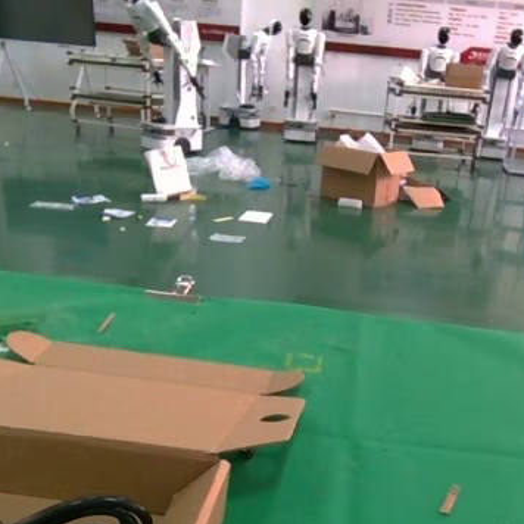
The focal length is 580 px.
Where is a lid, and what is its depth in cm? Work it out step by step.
Pixel: (39, 351)
Endpoints: (8, 345), (296, 385)
Size in the image = sqrt((296 - 8)^2 + (385 - 345)^2) = 291 px
Physical size ≈ 29.2 cm
Distance = focal length * physical size / size in the image = 580 * 29.2 / 291 = 58.2 cm
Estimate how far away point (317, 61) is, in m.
5.443
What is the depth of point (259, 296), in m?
2.756
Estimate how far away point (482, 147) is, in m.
5.505
